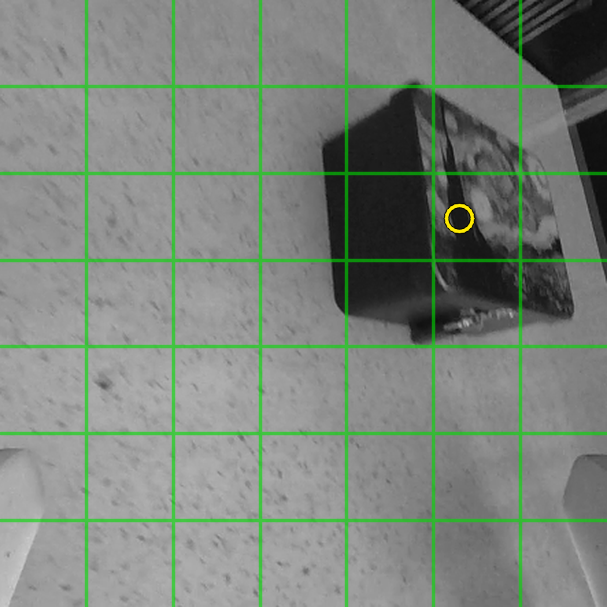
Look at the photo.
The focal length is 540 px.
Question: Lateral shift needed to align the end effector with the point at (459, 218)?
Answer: right: 8.8 centimeters

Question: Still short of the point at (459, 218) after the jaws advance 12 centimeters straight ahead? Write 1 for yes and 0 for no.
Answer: 1

